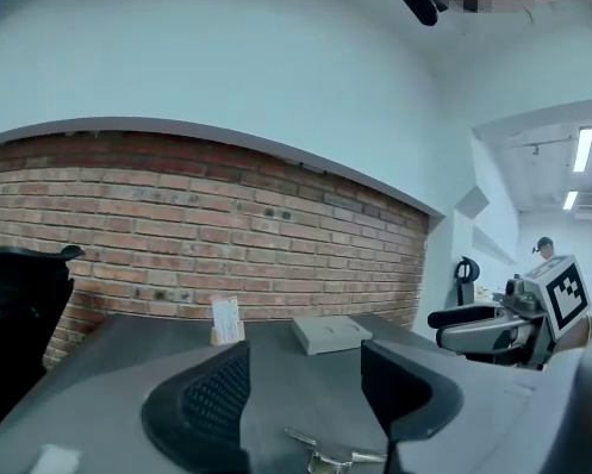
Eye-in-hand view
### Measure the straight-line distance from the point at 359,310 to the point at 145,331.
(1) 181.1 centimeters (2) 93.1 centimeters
2

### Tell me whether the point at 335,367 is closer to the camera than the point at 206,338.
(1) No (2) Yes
2

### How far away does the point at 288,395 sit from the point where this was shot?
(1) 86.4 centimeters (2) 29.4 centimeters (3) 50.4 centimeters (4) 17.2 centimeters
2

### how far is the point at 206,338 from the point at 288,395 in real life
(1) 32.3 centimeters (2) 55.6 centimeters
1

